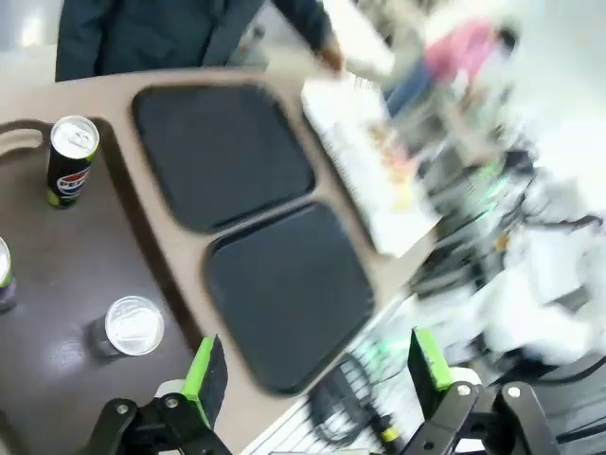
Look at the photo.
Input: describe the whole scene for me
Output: The camera looks down at a tan tabletop holding black trays and a brown tray with drinks on the left. Someone in dark clothing stands at the table's edge, and another person in a pink top is blurry in the background. The right side is a cluttered, out-of-focus area with cables and other gear.
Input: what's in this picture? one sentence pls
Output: A wrist camera view of a table with two empty black trays, a larger brown tray with drink cans and a cup on it, and a person standing at the far side.
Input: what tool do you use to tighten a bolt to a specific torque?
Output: A torque wrench
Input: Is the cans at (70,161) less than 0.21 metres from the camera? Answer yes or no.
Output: no
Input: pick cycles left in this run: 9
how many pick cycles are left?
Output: 9 pick cycles
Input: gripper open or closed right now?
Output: The gripper is open, with its two fingers spread well apart.
